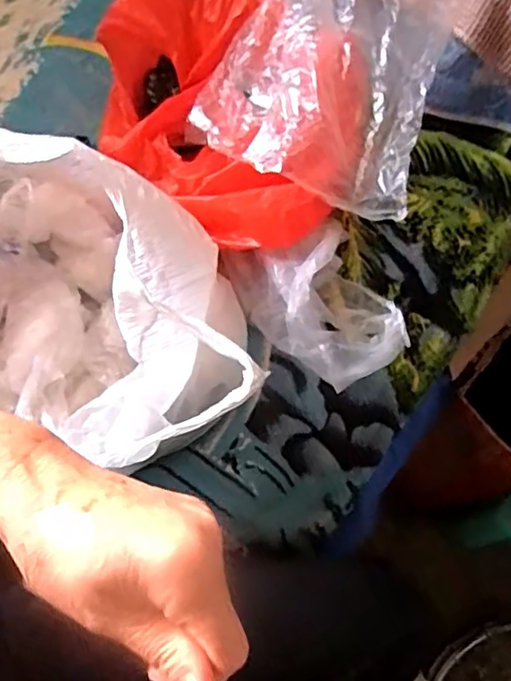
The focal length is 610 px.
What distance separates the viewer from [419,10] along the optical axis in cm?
62.0

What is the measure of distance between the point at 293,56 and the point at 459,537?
2.444ft

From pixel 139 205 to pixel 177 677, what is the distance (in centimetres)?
32.2

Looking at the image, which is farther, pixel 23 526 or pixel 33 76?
pixel 33 76

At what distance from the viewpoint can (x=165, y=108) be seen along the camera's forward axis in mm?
612

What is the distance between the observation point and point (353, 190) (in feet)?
1.818

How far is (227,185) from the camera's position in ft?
1.870

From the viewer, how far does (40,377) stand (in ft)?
1.589

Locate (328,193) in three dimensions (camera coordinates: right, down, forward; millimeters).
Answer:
(63, -126, 557)

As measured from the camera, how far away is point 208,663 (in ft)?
0.781

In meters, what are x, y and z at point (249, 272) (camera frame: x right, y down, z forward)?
(-0.007, -0.064, 0.607)

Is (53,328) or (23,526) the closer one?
(23,526)

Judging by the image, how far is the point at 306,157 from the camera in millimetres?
537

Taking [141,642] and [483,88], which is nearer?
[141,642]

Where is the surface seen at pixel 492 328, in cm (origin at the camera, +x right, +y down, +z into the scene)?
(25.2, -1.0, 66.3)

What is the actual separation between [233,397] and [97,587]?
0.217 meters

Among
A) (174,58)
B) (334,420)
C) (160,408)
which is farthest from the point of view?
(174,58)

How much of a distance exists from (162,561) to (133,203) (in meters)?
0.283

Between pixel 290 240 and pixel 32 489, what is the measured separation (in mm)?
377

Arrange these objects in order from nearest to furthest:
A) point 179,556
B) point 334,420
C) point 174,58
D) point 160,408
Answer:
point 179,556, point 160,408, point 334,420, point 174,58

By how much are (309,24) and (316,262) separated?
206mm

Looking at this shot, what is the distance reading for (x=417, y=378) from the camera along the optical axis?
62.4 centimetres

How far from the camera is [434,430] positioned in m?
0.686
